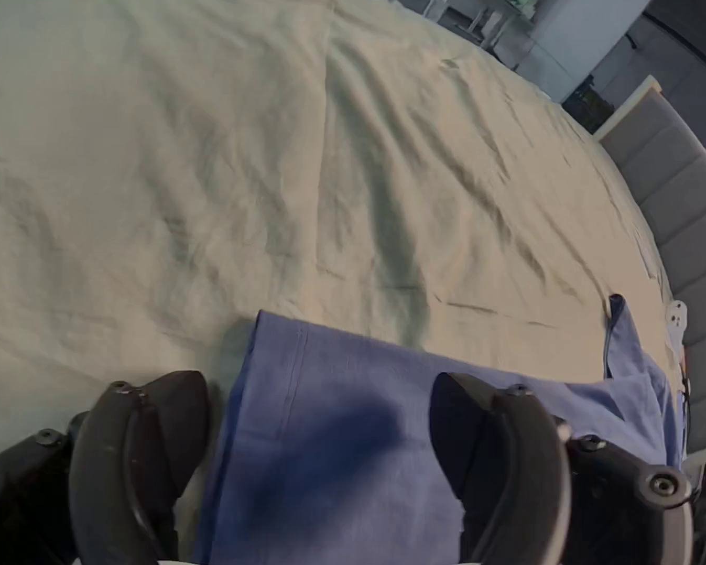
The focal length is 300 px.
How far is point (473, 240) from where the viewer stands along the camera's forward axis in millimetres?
199

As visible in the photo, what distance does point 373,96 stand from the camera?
22.3cm

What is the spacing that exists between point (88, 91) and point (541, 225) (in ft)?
1.303

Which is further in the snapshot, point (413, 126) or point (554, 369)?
point (413, 126)

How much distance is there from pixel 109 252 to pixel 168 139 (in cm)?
7.3

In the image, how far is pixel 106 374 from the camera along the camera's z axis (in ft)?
0.271

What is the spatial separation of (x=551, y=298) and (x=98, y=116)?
35.3 centimetres

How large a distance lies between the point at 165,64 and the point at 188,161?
0.108 metres

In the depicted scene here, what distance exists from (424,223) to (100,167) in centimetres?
18.9

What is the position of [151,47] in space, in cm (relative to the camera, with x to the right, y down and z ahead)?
(-15.7, -18.1, 14.6)

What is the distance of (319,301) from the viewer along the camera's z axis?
0.435 ft

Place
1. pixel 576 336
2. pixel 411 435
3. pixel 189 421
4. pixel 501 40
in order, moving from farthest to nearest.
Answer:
pixel 501 40
pixel 576 336
pixel 411 435
pixel 189 421

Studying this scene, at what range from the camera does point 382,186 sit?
0.179 metres

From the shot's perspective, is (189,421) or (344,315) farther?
(344,315)

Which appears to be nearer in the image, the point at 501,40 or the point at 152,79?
the point at 152,79

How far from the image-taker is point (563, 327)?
0.216 metres

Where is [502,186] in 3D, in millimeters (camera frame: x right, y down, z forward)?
(144, -86, 253)

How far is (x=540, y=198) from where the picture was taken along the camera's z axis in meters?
0.288

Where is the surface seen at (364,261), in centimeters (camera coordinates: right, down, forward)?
(0.6, -1.0, 15.1)

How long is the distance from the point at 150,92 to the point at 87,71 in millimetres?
68

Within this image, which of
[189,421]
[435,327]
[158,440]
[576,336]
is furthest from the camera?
[576,336]

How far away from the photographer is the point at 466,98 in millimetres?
319

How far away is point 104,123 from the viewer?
0.366 feet
